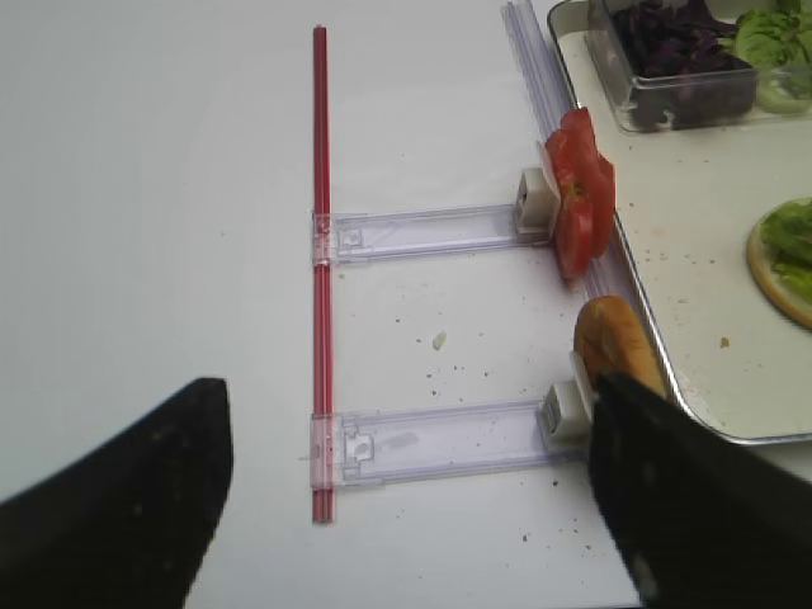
- sideways alignment to the tray located at column 694, row 187: right 0.191m
- the red rod located at column 322, row 286 lateral displacement: left 0.050m
